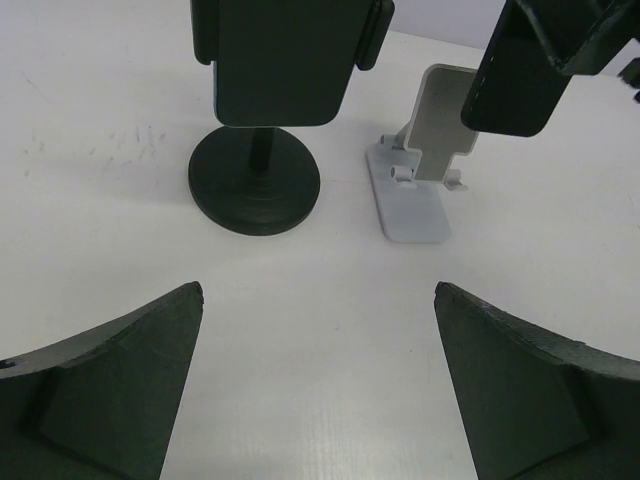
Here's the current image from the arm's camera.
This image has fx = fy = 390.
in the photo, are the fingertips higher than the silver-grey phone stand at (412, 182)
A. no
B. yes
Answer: A.
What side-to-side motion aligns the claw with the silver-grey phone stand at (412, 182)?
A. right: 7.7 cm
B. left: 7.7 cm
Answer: A.
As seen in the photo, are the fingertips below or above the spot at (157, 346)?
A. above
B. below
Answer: A.
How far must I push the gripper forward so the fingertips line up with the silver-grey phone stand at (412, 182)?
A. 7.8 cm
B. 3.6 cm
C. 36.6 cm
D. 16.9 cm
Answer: D.
